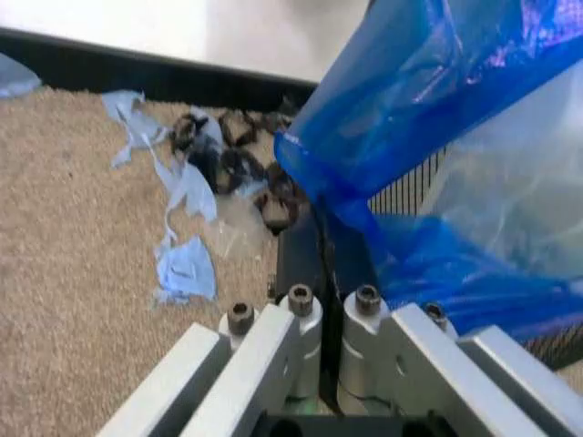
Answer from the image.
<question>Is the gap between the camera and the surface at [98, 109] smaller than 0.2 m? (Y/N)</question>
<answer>N</answer>
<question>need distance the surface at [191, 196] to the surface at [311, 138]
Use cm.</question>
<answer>24 cm or so.</answer>
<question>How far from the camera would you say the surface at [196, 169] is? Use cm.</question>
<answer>It's 32 cm away.</answer>
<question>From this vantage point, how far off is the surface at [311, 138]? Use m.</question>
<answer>Roughly 0.12 m from the viewpoint.</answer>
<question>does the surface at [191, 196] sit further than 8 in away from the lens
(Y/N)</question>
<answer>Y</answer>
